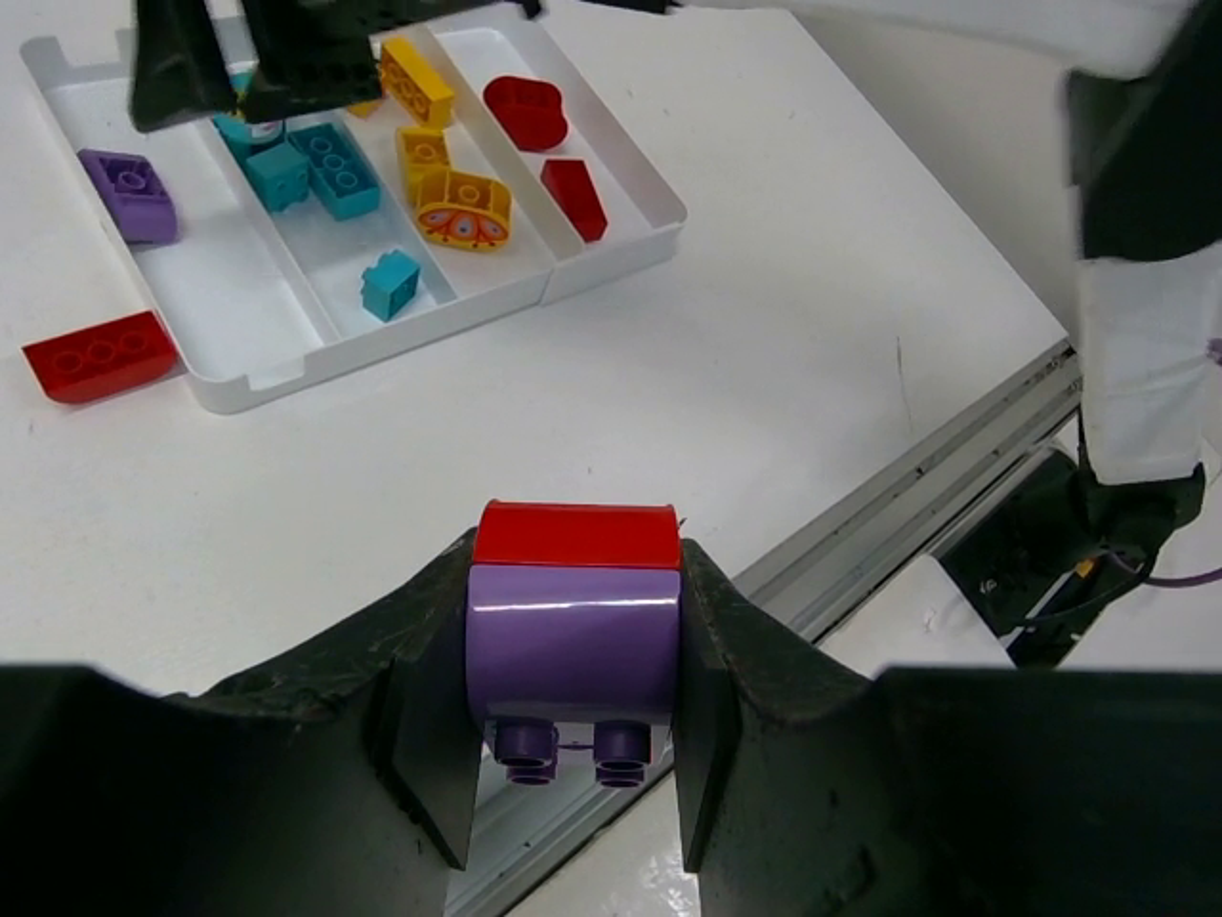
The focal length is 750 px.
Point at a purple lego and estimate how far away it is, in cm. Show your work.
Position in the image: (125, 180)
Opposite edges: (110, 154), (160, 242)
Size in the image = sqrt((160 - 110)^2 + (242 - 154)^2) = 101 px
Actual size ≈ 5.6 cm
Depth = focal length * actual size / size in the image = 750 * 5.6 / 101 = 41.6 cm
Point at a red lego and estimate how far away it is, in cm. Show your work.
Position in the image: (100, 362)
Opposite edges: (93, 328), (112, 394)
Size in the image = sqrt((112 - 93)^2 + (394 - 328)^2) = 69 px
Actual size ≈ 3.7 cm
Depth = focal length * actual size / size in the image = 750 * 3.7 / 69 = 40.2 cm
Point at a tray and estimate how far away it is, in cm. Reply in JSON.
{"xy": [256, 295], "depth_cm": 45.9}
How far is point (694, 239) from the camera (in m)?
0.616
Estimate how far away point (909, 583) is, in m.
0.535
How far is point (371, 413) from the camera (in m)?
0.455
